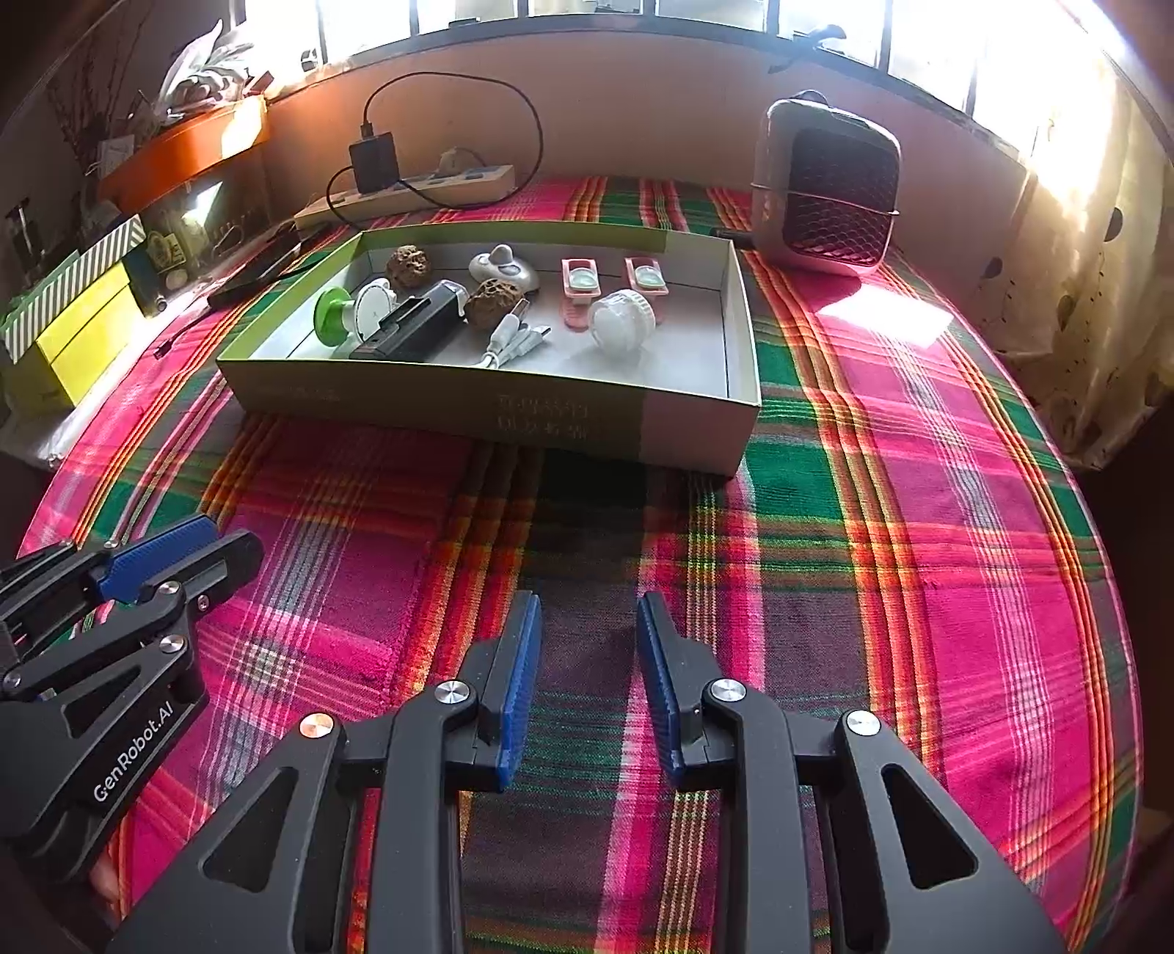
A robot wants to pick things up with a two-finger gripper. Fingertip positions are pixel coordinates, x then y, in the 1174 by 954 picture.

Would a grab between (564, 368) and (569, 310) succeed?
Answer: No

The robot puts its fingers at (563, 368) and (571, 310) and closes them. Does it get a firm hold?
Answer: No

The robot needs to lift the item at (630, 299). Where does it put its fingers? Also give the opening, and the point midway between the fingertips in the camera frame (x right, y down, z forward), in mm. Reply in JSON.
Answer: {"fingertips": [[565, 337], [674, 343]], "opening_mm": 51, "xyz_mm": [17, -71, 200]}

